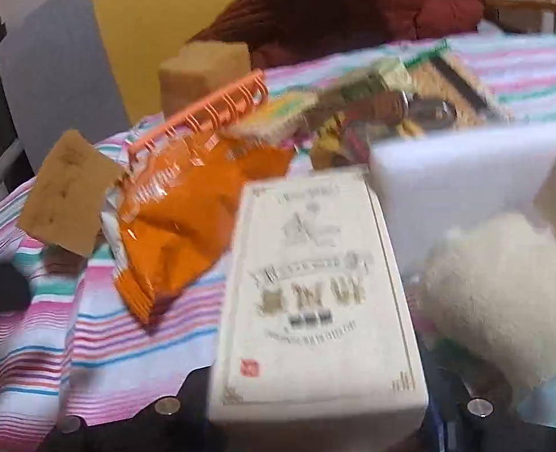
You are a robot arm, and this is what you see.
Tell me how far into the scene the cream printed box at (319,291) sits, measured from the camera. Use a full sentence. The distance between the lens and the cream printed box at (319,291) is 3.7 inches.
Is the fluffy cream roll at (506,291) further away from the camera than the white foam block at (467,172)? Write 1 for yes and 0 for no. 0
What's the camera's distance to the spot at (332,37)? Use a full sentence. The range from the camera to the spot at (332,37) is 21.5 inches.
How far are the spot at (323,344) and the white foam block at (467,172) from each other? Use a full sentence. The estimated distance from the white foam block at (467,172) to the spot at (323,344) is 3.3 inches.
Guess how far the spot at (453,241) is from the lens. Use a full sentence. The spot at (453,241) appears at a camera distance of 4.3 inches.
What distance is the spot at (432,315) from the camera at? Tell me briefly. The spot at (432,315) is at a depth of 4.5 inches.
What's the range from the camera to the spot at (356,200)? Use a full sentence. The spot at (356,200) lies at roughly 4.8 inches from the camera.
please estimate depth for the spot at (323,344)
Use a full sentence. In this image, the depth of the spot at (323,344) is roughly 3.2 inches.
